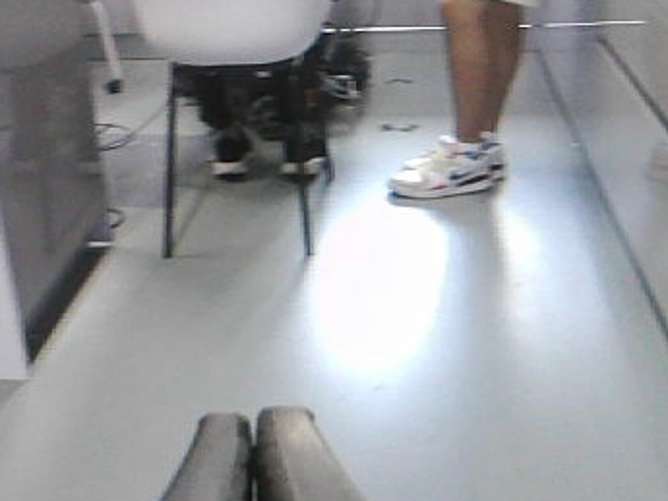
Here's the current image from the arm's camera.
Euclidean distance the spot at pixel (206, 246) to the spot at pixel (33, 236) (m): 0.56
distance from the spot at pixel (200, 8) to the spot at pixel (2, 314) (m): 0.82
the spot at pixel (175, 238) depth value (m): 2.42
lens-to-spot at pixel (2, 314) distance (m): 1.79
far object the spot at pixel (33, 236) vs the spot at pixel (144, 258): spot at pixel (144, 258)
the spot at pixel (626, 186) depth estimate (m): 2.17
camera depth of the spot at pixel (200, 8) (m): 2.14
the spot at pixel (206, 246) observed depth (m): 2.38
